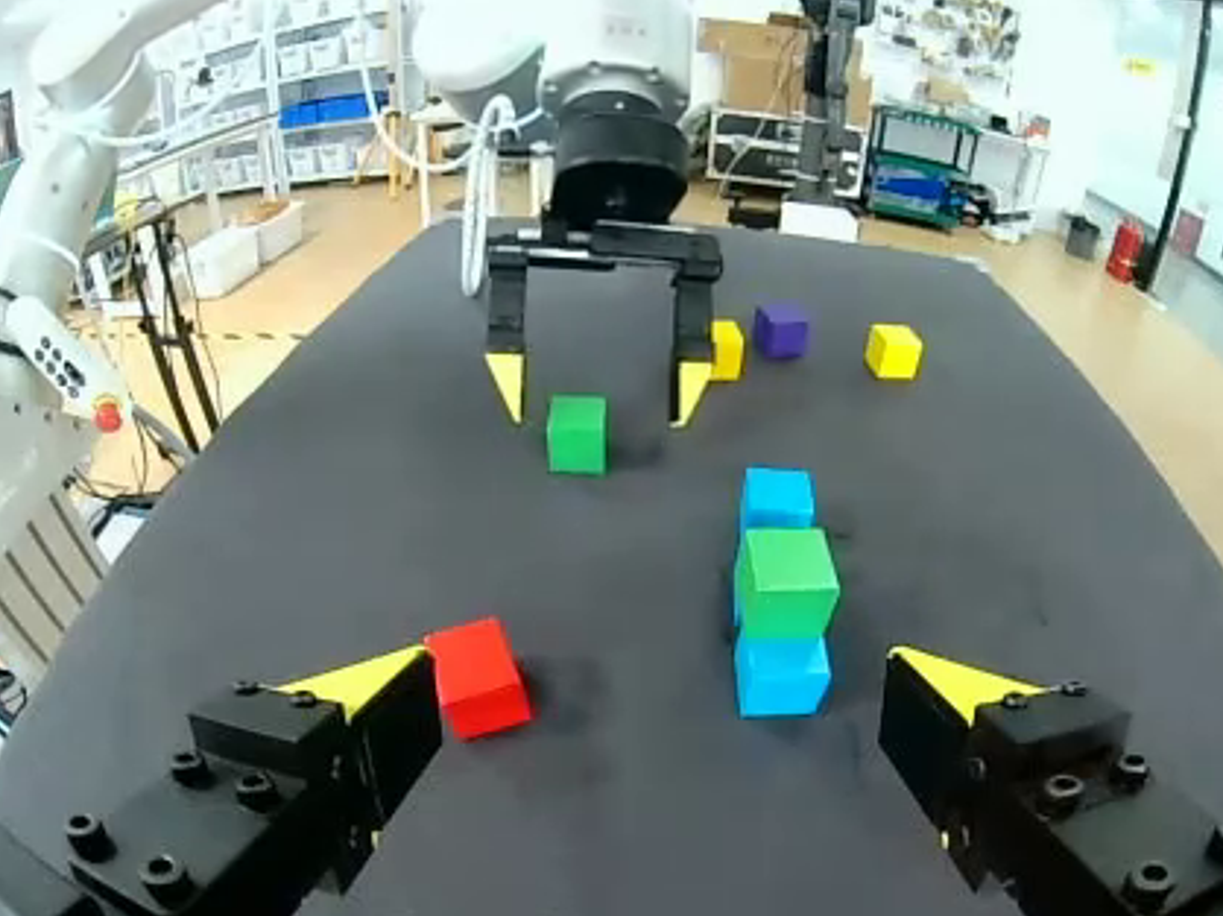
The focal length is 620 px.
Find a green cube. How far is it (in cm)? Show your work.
Location: (785, 577)
Edges: (787, 531), (787, 639)
Span in pixels = 639 - 531 = 108 px
True span ~ 3.9 cm
Distance from the camera = focal length * true span / span in pixels = 620 * 3.9 / 108 = 22.4 cm
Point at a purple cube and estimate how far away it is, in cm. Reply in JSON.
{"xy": [776, 323], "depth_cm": 43.8}
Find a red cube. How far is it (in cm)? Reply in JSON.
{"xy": [478, 680], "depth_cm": 19.2}
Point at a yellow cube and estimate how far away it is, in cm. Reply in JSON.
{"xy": [893, 346], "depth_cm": 43.2}
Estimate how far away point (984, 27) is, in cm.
337.9
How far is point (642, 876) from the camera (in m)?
0.166
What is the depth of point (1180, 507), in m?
0.341
